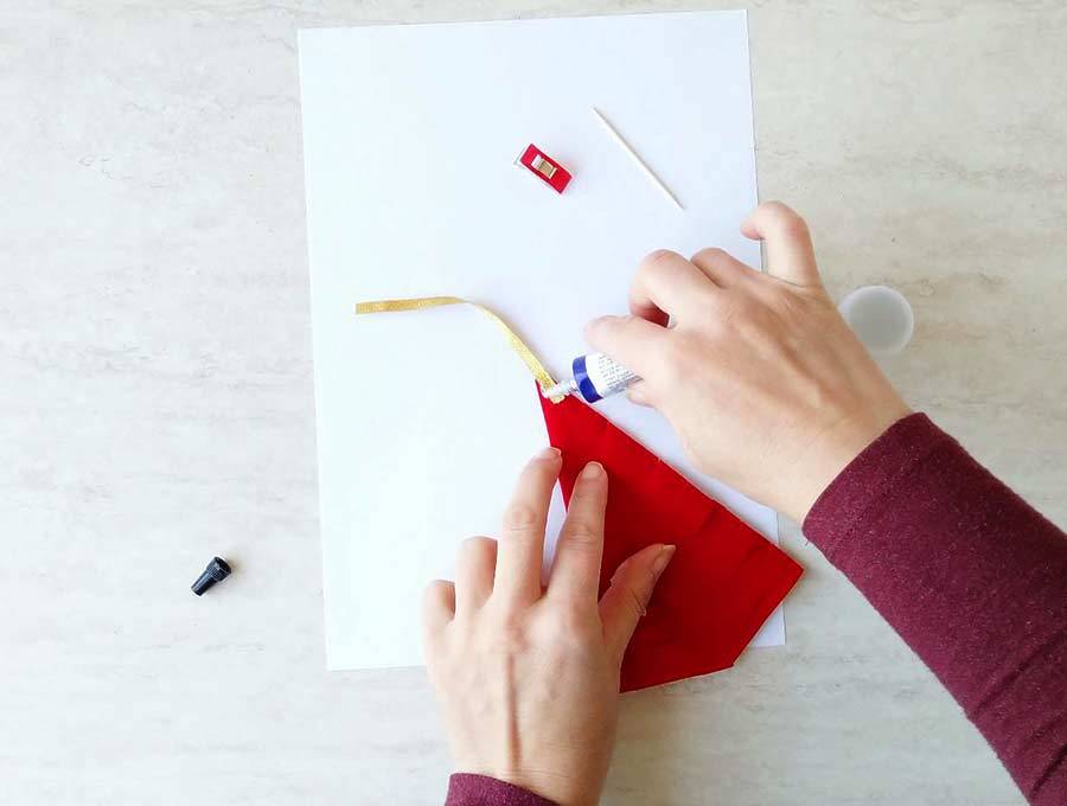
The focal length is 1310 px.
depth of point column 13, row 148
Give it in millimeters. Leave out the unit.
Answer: 619
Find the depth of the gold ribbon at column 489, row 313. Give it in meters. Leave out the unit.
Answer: 0.605
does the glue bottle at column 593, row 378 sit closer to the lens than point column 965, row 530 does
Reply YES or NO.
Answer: NO.
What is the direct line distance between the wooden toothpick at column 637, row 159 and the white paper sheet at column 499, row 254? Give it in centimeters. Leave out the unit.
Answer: 7.8
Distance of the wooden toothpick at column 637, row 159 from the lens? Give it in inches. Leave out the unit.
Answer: 24.1
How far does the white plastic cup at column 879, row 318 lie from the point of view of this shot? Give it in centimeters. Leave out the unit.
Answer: 60.4
